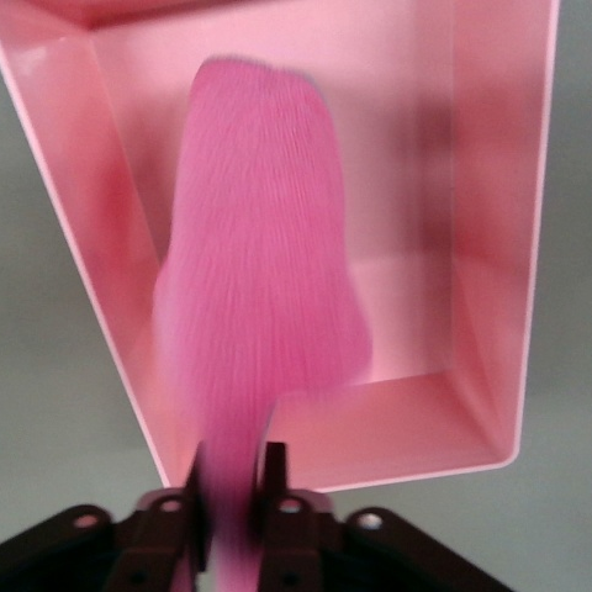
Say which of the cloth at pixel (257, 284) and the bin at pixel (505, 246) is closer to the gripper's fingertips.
The cloth
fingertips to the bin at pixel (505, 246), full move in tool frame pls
Right: 14.7 cm; up: 7.6 cm; forward: 12.6 cm
